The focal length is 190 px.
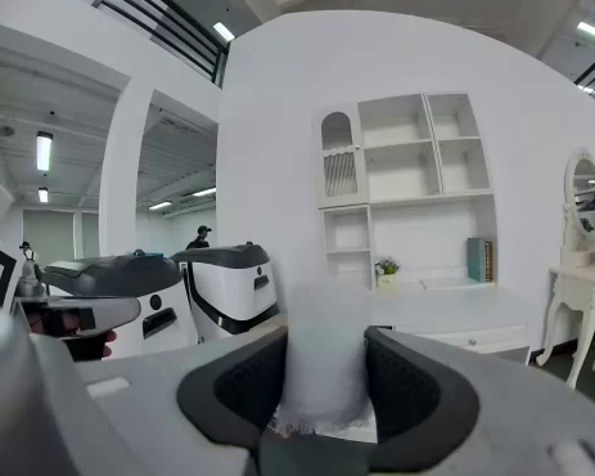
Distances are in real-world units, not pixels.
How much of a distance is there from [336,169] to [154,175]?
378.8 cm

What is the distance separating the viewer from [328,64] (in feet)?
4.117

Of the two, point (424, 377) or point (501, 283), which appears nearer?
point (424, 377)

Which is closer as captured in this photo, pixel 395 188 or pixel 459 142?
pixel 459 142

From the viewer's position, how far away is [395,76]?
1039 millimetres

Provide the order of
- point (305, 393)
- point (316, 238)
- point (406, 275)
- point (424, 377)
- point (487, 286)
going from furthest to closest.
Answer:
point (316, 238) > point (406, 275) > point (487, 286) > point (305, 393) > point (424, 377)

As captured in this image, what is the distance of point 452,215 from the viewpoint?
0.966m

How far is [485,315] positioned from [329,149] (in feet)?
3.680

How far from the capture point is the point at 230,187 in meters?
1.734

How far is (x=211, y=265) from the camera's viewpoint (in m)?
1.005

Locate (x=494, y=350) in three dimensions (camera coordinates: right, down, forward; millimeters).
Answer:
(709, 436, 439)

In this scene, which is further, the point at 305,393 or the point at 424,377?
the point at 305,393

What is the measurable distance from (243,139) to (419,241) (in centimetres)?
166.3

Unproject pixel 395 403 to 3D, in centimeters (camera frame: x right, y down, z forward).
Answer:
(4.2, 7.8, 6.7)

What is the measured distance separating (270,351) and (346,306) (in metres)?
0.046

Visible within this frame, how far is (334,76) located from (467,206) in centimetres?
137.2

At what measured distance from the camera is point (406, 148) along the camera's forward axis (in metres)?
0.930

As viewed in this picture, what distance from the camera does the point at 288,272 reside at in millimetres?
1495

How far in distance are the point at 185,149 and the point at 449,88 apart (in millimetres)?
3129

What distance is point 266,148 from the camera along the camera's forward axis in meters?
1.537

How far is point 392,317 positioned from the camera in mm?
680

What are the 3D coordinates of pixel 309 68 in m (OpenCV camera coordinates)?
(0.042, -1.424, 1.334)

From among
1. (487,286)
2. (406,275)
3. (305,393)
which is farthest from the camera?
(406,275)
